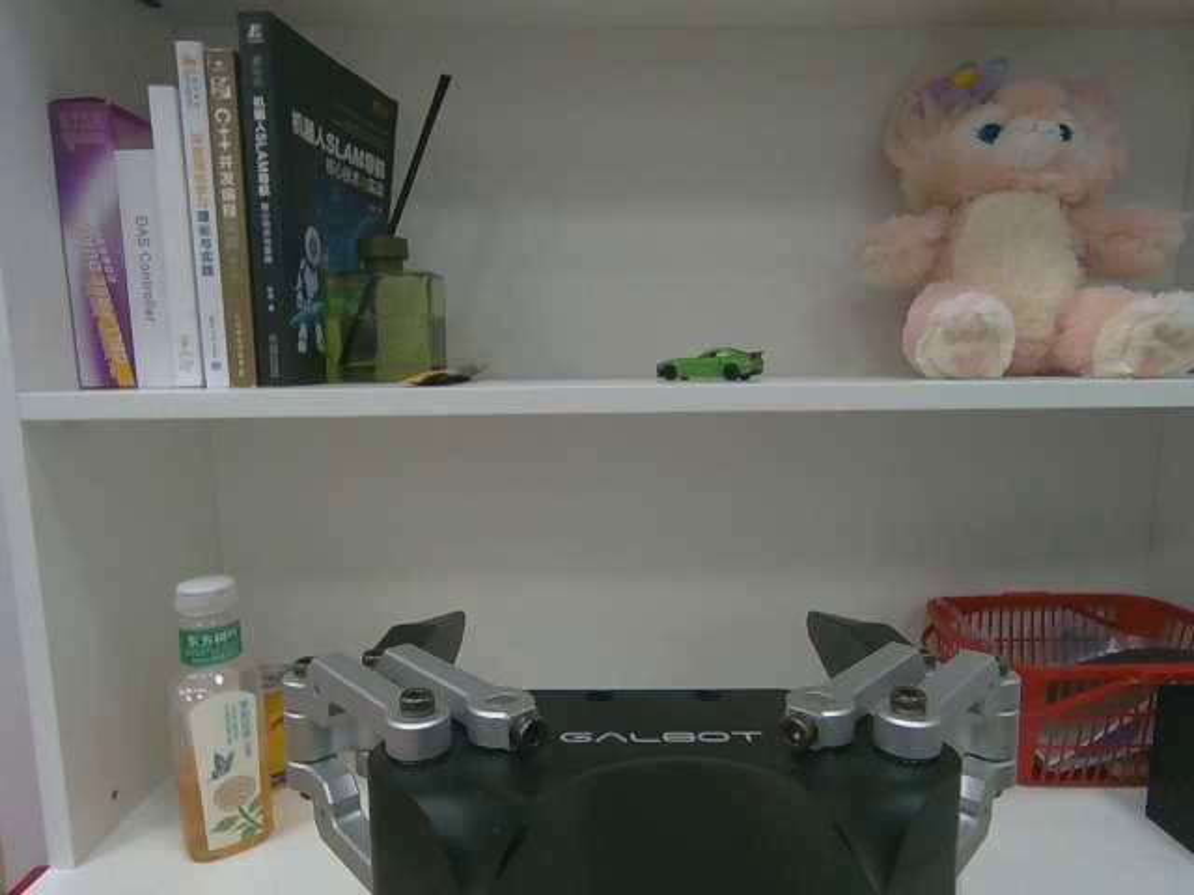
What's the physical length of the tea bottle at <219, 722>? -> 20.8 cm
